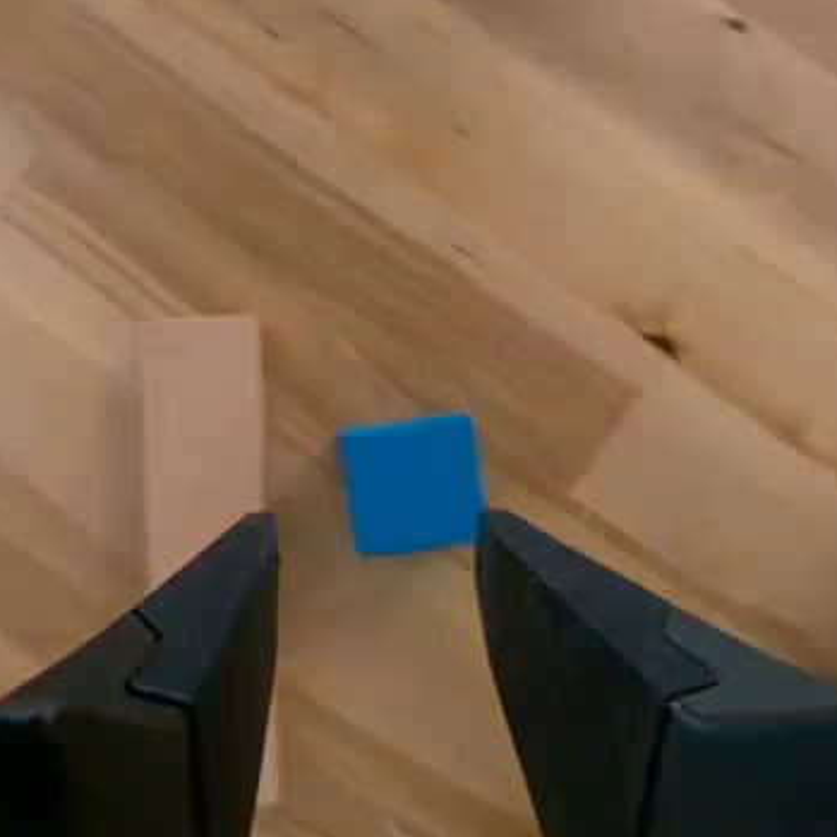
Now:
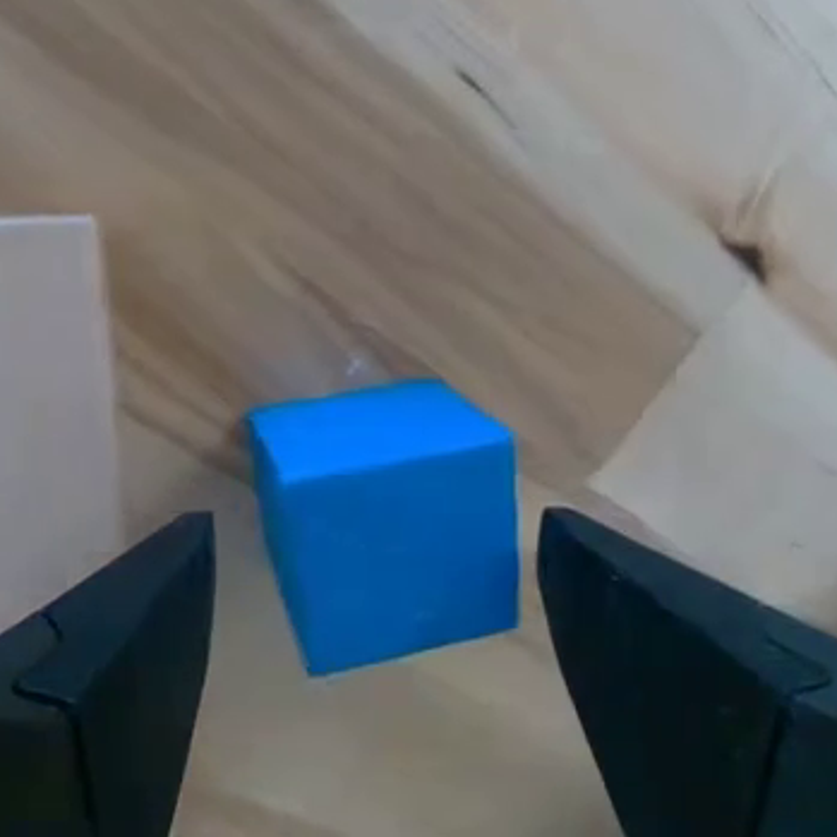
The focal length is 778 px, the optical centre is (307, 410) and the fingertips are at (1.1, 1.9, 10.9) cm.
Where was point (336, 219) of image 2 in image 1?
[392, 326]
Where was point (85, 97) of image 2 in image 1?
[254, 262]
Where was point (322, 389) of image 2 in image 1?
[382, 419]
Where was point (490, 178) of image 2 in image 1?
[480, 301]
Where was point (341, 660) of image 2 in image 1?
[379, 549]
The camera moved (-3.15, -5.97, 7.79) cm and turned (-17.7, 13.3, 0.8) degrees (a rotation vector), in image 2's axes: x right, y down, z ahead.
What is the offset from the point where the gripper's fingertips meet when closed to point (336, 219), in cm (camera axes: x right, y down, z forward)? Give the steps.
Same point in image 1: (392, 326)
Lens distortion: small
With the camera's turn undone = (392, 326) rotated by (17.7, -13.3, -0.8) degrees = (205, 64)
Disparity in y = 64 - 219 = -155 px
Pixels from centre = 64 - 410 = -346 px
Depth = (focal length × move down - pixels from centre × move ahead) / disparity = (778 × (-5.97) - (-346) × 7.79) / (-155) = (-4644.66 - (-2695.34)) / (-155) = -1949.32 / (-155) = 12.6 cm
Right of the camera = (x - centre x) × depth / focal length = (336 - 307) × 12.6 / 778 = 0.5 cm
Down from the camera = (y - centre y) × depth / focal length = (219 - 410) × 12.6 / 778 = -3.1 cm
Offset = (right, down, depth) - fingertips = (0.5, -3.1, 12.6) - (1.1, 1.9, 10.9) = (-0.6, -5.0, 1.7) cm
Would closing now pinch that exact spot? no
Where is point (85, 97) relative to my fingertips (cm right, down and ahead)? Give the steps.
Same point in image 1: (254, 262)
Lens distortion: small
With the camera's turn undone = (254, 262) rotated by (17.7, -13.3, -0.8) degrees = (42, -25)
Disparity in y = -25 - 97 = -122 px
Pixels from centre = -25 - 410 = -435 px
Depth = (focal length × move down - pixels from centre × move ahead) / disparity = (778 × (-5.97) - (-435) × 7.79) / (-122) = (-4644.66 - (-3388.65)) / (-122) = -1256.01 / (-122) = 10.3 cm
Right of the camera = (x - centre x) × depth / focal length = (85 - 307) × 10.3 / 778 = -2.9 cm
Down from the camera = (y - centre y) × depth / focal length = (97 - 410) × 10.3 / 778 = -4.1 cm
Offset = (right, down, depth) - fingertips = (-2.9, -4.1, 10.3) - (1.1, 1.9, 10.9) = (-4.0, -6.0, -0.6) cm
Would closing now pinch that exact spot? no
